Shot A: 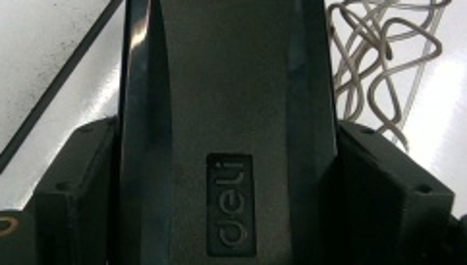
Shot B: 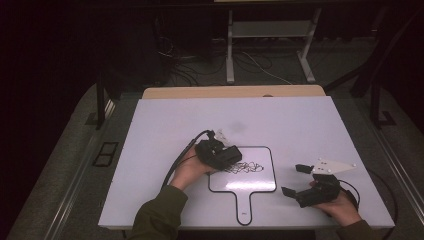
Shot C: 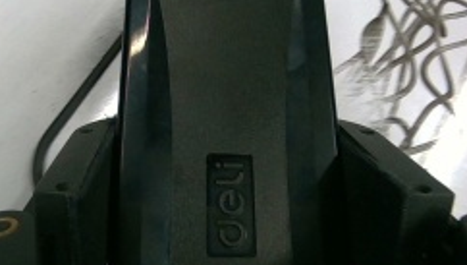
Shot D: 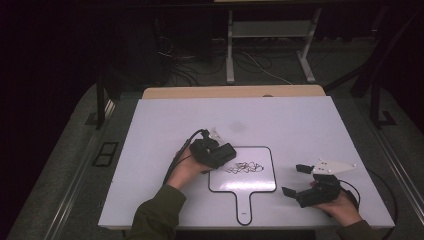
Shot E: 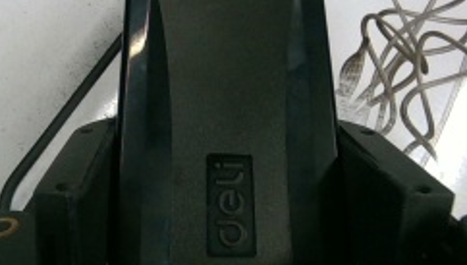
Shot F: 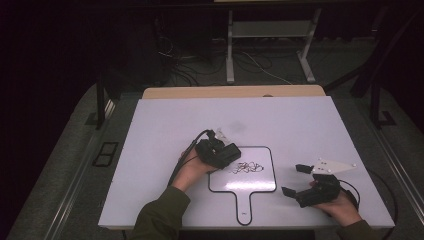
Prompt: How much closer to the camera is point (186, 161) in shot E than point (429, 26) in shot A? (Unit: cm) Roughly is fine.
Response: 6

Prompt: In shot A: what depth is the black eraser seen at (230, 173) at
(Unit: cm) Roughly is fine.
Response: 8

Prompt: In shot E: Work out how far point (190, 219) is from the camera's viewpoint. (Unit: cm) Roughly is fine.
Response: 8

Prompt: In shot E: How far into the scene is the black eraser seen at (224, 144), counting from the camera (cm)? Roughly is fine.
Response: 8

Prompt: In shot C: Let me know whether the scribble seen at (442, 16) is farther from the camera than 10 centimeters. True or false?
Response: true

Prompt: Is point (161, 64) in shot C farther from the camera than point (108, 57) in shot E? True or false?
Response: false

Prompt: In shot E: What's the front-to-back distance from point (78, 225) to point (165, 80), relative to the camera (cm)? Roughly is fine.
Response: 2

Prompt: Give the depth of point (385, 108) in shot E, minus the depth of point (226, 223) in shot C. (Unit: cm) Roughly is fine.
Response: 5

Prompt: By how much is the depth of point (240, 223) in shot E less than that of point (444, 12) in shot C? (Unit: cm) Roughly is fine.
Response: 7

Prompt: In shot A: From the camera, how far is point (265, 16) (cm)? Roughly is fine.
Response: 9

